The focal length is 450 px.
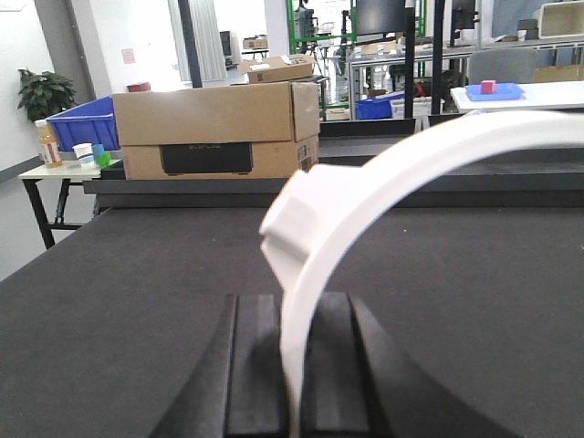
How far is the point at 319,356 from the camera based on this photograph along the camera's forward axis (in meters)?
0.088

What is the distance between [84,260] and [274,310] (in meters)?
0.947

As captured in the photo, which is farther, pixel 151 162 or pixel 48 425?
pixel 151 162

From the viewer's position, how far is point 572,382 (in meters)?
0.515

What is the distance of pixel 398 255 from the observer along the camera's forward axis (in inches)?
32.13

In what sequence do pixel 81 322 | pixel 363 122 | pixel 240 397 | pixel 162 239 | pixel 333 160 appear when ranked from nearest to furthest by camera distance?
pixel 240 397 < pixel 81 322 < pixel 162 239 < pixel 333 160 < pixel 363 122

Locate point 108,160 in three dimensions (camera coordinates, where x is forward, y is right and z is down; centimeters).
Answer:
(171.0, -68.0, -16.5)

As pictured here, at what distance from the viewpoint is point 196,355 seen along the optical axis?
62.9 centimetres

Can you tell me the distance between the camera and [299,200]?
3.73 inches

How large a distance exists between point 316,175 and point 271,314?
0.032m

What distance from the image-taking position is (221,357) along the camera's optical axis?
0.085 meters

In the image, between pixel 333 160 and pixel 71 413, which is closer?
pixel 71 413

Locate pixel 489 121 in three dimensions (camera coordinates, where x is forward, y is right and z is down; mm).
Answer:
(87, 38, -16)

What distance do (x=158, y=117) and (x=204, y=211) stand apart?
252 millimetres

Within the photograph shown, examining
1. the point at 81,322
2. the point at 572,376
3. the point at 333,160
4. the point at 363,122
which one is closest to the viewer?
the point at 572,376

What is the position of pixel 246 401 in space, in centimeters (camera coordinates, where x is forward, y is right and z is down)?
(7.6, -0.7, 3.3)

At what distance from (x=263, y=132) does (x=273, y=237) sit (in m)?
0.959

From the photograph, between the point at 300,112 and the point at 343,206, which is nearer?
the point at 343,206

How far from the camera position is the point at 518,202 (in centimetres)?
92.8

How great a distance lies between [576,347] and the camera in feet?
1.847

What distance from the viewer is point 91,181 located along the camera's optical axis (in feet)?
3.832

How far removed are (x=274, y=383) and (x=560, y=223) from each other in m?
0.929

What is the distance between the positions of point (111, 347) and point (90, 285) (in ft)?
0.715
